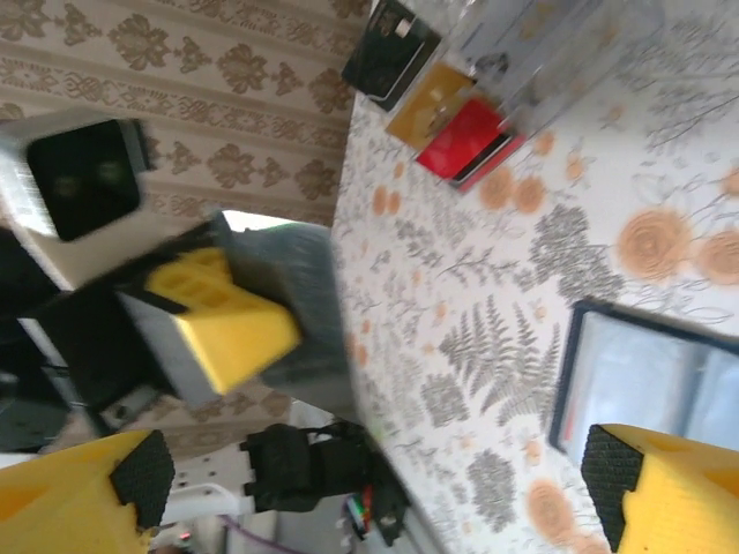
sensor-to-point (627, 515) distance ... 8.0 centimetres.
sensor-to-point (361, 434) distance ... 57.4 centimetres.
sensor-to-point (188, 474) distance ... 45.9 centimetres.
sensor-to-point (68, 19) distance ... 55.8 centimetres.
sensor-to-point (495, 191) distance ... 38.0 centimetres.
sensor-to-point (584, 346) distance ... 28.5 centimetres.
